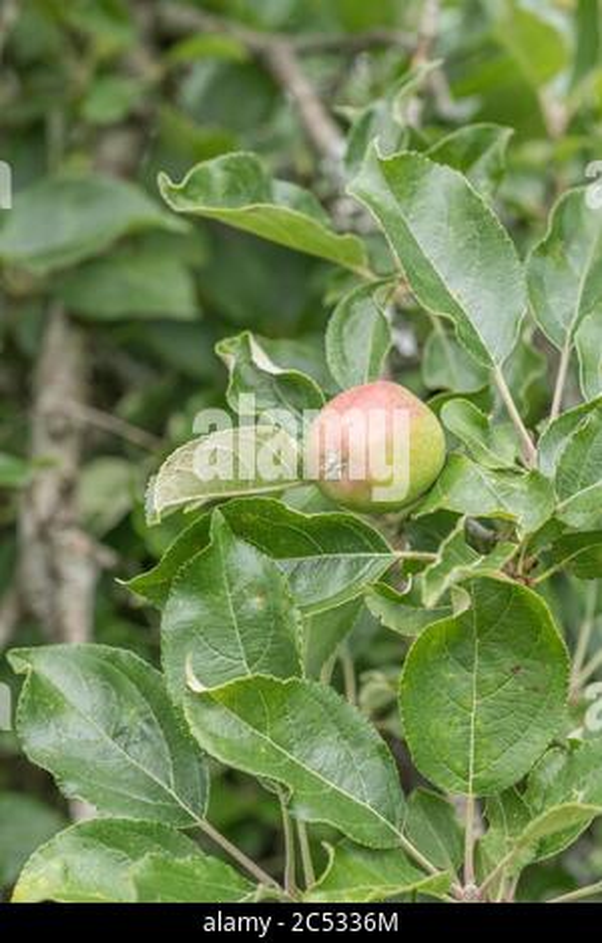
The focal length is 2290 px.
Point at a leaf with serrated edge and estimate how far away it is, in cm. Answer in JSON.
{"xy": [293, 548], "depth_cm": 67.8}
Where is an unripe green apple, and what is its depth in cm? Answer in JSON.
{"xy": [376, 448], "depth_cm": 66.3}
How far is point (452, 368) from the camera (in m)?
0.834
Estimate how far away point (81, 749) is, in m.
0.672
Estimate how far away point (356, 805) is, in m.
0.647
